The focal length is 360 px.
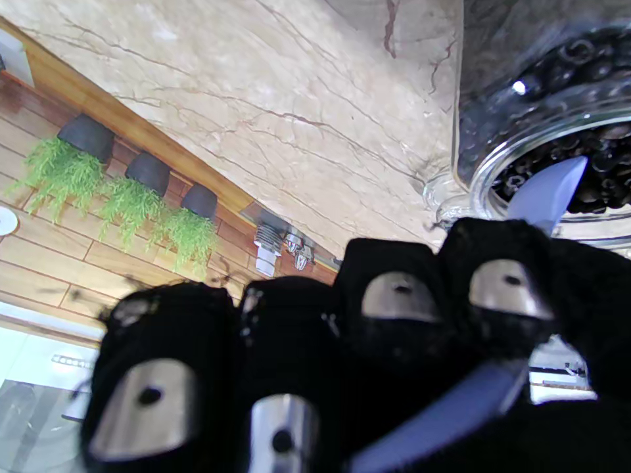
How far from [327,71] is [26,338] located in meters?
0.39

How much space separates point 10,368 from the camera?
0.37 meters

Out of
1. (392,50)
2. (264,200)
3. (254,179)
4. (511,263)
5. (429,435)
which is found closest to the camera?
(429,435)

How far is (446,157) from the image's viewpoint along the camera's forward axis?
0.33m

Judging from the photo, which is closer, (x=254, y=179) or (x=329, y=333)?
(x=329, y=333)

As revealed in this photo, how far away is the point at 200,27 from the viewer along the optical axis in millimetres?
270

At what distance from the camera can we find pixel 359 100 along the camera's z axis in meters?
0.30

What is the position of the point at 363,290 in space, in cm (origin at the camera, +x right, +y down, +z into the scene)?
(1.2, 1.3, 8.6)

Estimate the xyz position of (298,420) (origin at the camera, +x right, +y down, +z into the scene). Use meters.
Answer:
(-0.003, 0.034, 0.067)

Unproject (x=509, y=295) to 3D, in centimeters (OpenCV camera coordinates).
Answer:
(4.7, 1.4, 8.4)

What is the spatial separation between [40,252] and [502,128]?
0.46 meters

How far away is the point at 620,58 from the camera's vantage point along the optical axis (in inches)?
4.07

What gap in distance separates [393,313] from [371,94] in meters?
0.25

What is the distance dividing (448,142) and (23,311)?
451mm

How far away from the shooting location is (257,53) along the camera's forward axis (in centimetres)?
27.8

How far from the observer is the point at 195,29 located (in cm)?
27.2

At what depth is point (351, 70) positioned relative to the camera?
0.27 meters

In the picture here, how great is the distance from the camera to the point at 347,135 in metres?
0.34

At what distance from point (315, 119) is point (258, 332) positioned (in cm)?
27.9

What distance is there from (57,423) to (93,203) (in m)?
0.24

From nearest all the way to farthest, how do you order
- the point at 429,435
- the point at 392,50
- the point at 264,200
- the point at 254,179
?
the point at 429,435 → the point at 392,50 → the point at 254,179 → the point at 264,200

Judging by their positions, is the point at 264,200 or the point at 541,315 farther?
the point at 264,200

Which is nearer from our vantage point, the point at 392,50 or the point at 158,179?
the point at 392,50
